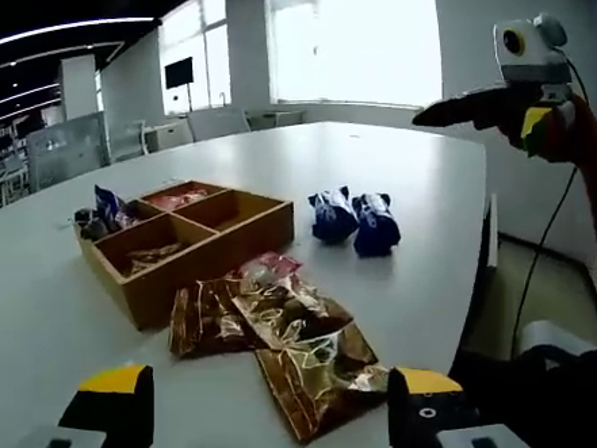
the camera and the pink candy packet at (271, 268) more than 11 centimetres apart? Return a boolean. true
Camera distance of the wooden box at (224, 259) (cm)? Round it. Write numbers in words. twenty-five centimetres
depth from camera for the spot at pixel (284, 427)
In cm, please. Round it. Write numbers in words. thirteen centimetres
